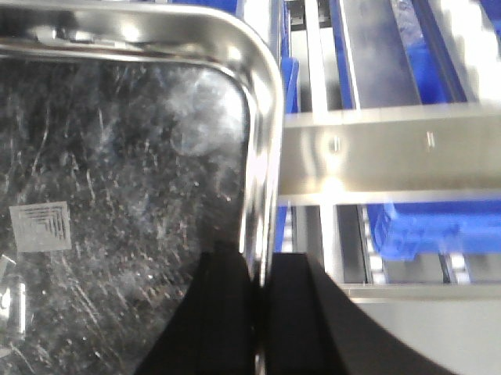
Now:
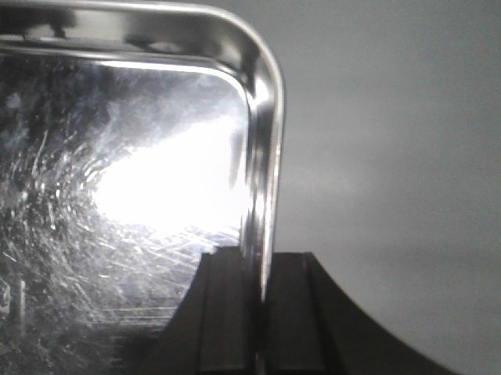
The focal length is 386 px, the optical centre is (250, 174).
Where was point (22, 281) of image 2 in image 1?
[21, 283]
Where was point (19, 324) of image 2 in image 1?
[18, 326]
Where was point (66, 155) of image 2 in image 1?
[65, 155]
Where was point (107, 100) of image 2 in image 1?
[107, 101]
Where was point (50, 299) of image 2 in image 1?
[50, 300]
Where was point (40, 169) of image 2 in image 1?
[40, 170]
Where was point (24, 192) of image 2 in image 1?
[24, 193]
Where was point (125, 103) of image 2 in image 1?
[125, 104]
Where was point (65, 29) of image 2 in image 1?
[66, 29]
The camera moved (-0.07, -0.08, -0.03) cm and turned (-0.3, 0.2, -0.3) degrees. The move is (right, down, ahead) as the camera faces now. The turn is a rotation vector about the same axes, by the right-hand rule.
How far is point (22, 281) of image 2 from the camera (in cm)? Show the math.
Match in image 1: (21, 283)
Lens distortion: small
Corrected for the turn = (21, 283) rotated by (0.3, -0.2, 0.3) degrees = (19, 280)
Shift in x = 19 - 22 = -3 px, too small to triangulate
Estimated depth ≈ 13.3 cm
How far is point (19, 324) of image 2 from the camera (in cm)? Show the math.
Match in image 1: (18, 326)
Lens distortion: small
Corrected for the turn = (18, 326) rotated by (0.3, -0.2, 0.3) degrees = (16, 323)
Shift in x = 16 - 19 = -3 px, too small to triangulate
Estimated depth ≈ 13.2 cm
